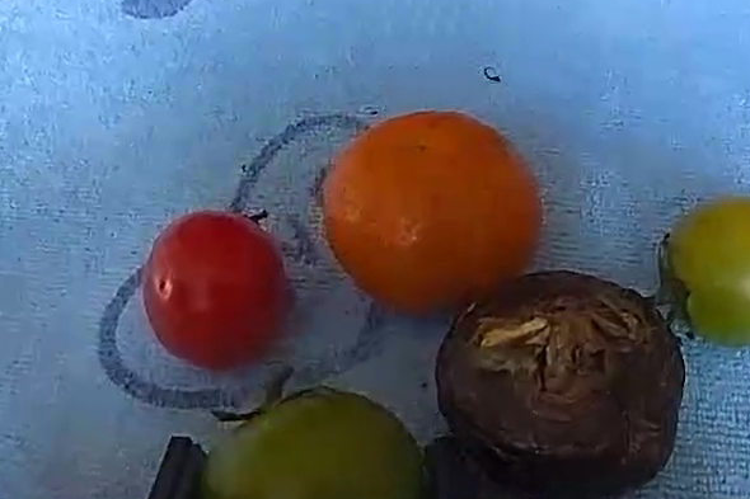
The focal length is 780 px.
- Which horizontal direction must the red tomato seen at <220, 297> itself travel to be centred in the picture?
- right
- Toward the orange seen at <431, 211>: must the red tomato seen at <220, 297> shift left or right in the frame?
- right
- To get the larger green tomato seen at <318, 492> onto the red tomato seen at <220, 297>, is the required image direction down or up?
- up
- I need to know whether the red tomato seen at <220, 297> is narrow enough for fingers that open to 0.016 metres. Is it?
- no
